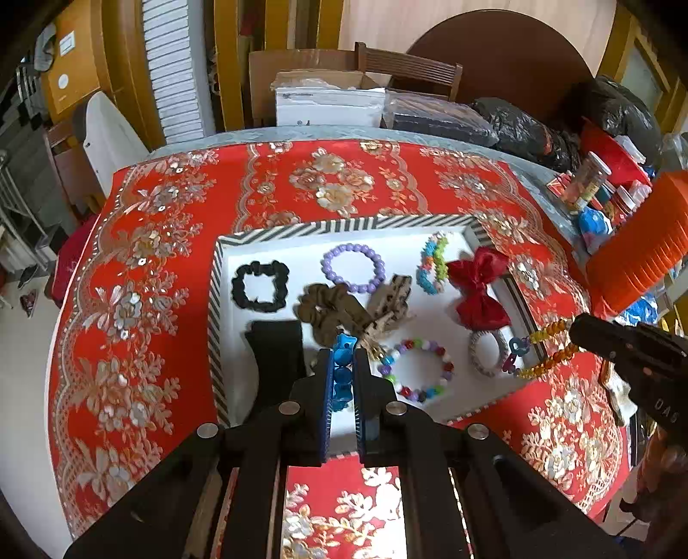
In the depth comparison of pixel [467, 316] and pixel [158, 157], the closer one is pixel [467, 316].
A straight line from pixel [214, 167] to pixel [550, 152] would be 106cm long.
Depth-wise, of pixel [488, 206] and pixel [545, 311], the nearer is pixel [545, 311].
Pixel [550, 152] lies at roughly 65cm from the camera.
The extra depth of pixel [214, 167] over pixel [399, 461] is 32cm.
